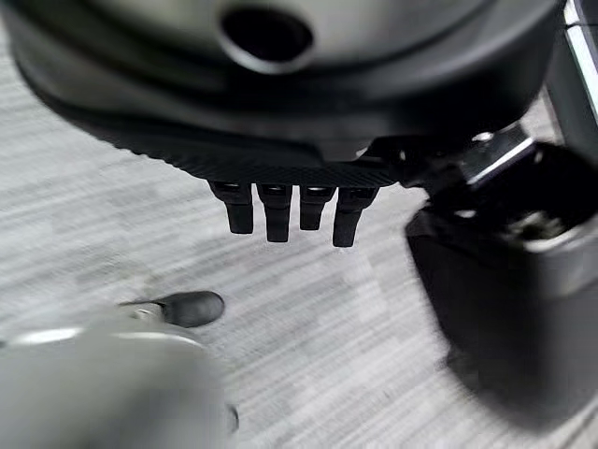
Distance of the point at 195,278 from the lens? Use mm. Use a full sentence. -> As far as I can tell, the point at 195,278 is 565 mm from the camera.
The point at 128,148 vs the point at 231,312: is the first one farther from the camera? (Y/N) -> N
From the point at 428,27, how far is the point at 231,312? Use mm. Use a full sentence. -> Going straight from the point at 428,27 to the point at 231,312 covers 591 mm.
